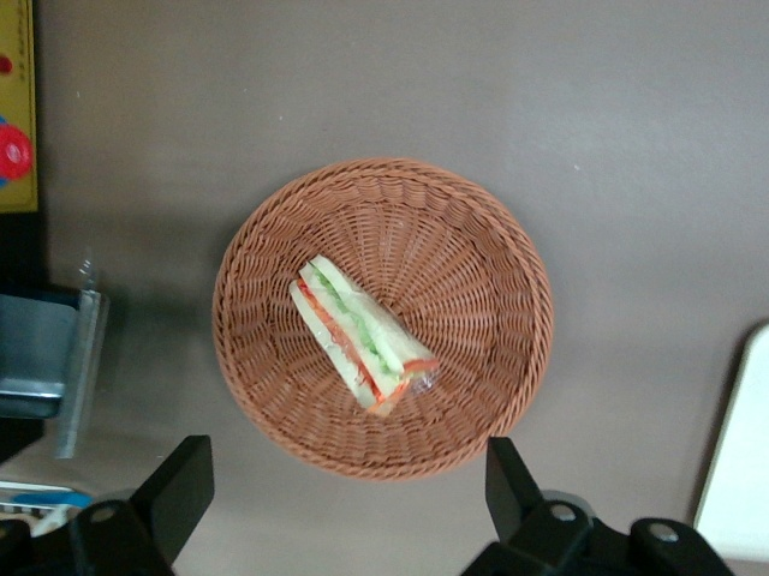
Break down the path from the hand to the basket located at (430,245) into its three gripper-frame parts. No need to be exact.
52 millimetres to the right, 53 millimetres up, 268 millimetres forward
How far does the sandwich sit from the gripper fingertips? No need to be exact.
182 millimetres
